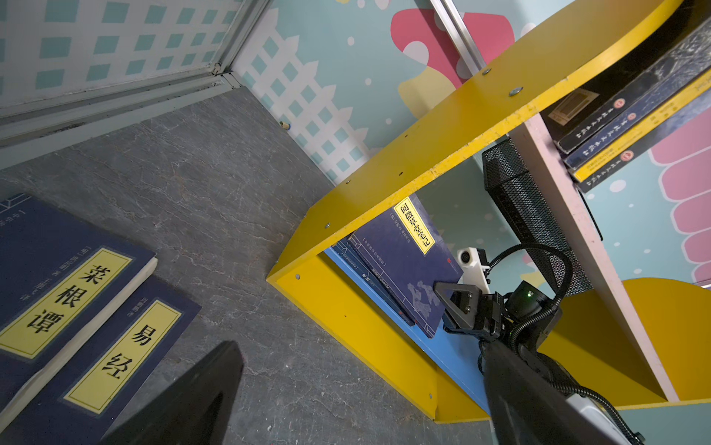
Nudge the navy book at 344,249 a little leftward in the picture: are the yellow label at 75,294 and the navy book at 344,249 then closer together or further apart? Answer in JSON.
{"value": "closer together"}
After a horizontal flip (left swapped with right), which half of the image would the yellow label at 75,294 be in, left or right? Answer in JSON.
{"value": "right"}
